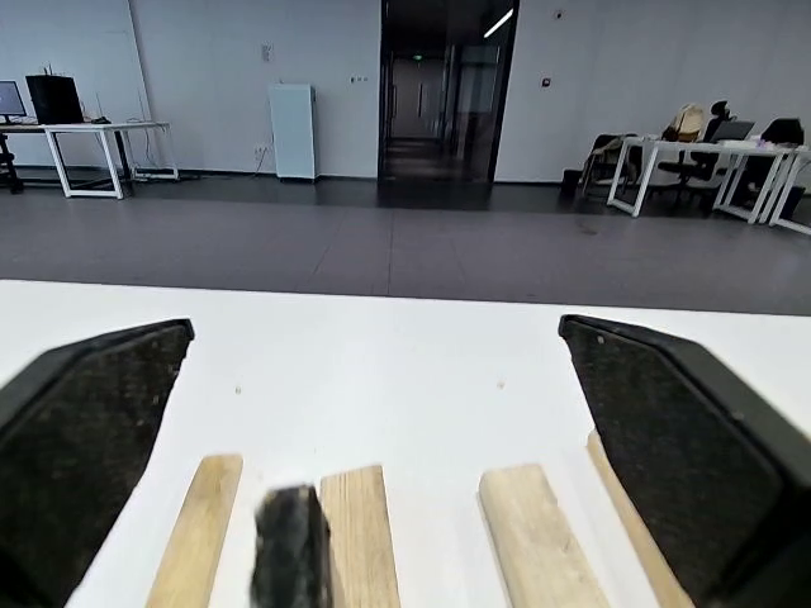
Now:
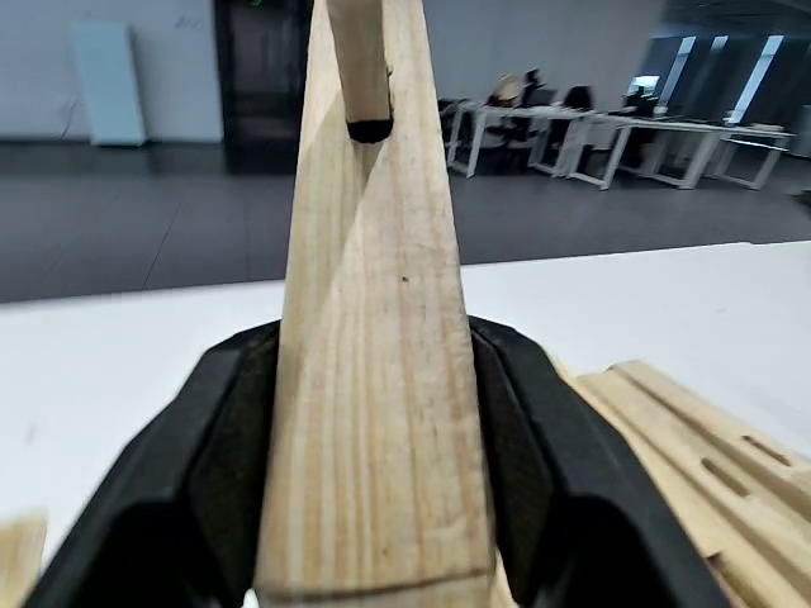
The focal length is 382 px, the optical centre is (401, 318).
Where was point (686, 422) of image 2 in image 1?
out of view
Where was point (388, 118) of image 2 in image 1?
moved
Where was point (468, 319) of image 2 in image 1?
moved
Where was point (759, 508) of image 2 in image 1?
out of view
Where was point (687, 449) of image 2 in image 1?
out of view
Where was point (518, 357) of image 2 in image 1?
on the gripper
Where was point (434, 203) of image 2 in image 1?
moved
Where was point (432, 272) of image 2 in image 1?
moved
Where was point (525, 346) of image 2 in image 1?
on the gripper
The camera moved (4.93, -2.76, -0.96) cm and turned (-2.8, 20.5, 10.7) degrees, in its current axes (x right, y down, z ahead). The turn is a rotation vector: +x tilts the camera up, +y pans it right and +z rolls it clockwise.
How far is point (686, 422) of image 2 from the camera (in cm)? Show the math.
Same point in image 1: out of view, so can't triangulate
Depth: about 29.7 cm
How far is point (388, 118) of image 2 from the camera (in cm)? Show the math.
Same point in image 1: it moved, so can't triangulate
Depth: about 9.7 cm
